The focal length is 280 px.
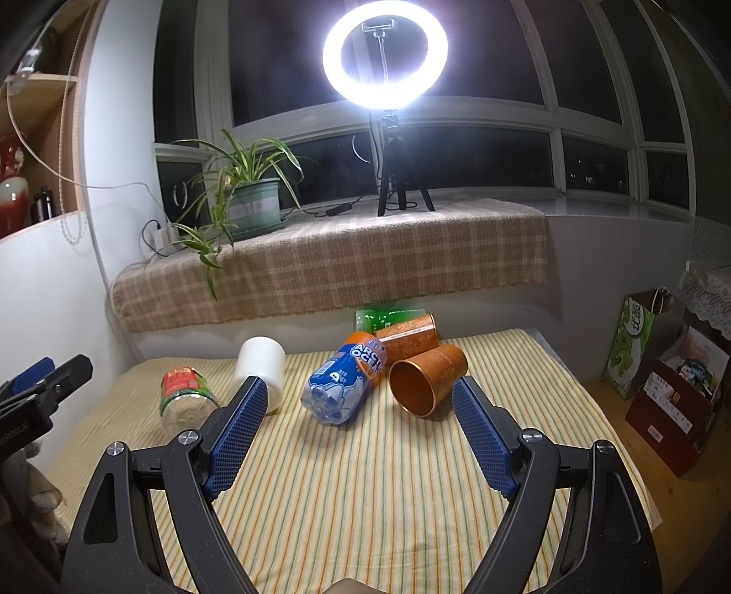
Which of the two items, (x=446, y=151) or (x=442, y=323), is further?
(x=446, y=151)

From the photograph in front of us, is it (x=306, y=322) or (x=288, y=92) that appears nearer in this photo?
(x=306, y=322)

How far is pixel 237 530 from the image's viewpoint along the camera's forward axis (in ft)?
0.609

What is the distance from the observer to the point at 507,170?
105.4 cm

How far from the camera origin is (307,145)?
41.60 inches

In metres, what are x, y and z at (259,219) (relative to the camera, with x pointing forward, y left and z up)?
(0.548, 0.210, 0.178)

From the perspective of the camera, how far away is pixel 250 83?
35.99 inches

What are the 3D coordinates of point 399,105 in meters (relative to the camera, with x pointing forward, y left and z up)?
(0.434, -0.075, 0.378)

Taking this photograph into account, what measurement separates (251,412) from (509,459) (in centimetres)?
9.2

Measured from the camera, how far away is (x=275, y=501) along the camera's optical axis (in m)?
0.221

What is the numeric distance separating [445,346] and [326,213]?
1.530ft

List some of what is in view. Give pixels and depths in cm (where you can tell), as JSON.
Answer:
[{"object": "blue-orange bottle", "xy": [347, 384], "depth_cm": 30.4}, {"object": "copper can", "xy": [407, 338], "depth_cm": 38.0}, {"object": "green bottle", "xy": [379, 319], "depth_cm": 44.4}, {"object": "copper cup", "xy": [427, 379]}]

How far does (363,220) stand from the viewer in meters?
0.494

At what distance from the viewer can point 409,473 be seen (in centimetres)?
24.1

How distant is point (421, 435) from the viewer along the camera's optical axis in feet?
0.936

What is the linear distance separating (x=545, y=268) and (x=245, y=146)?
119.1 centimetres

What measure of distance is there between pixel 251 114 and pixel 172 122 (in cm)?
36.3

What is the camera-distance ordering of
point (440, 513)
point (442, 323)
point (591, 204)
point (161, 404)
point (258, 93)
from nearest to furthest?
point (440, 513) → point (161, 404) → point (442, 323) → point (258, 93) → point (591, 204)
